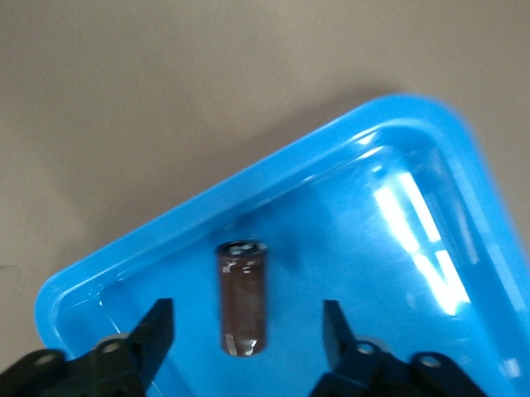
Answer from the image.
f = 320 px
[request] how much do i slide the jaws over and up or down so they're lined up on the dark electrolytic capacitor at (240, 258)
[1] left 0 cm, then down 3 cm
[2] left 0 cm, then up 3 cm
[reply] [2] left 0 cm, then up 3 cm
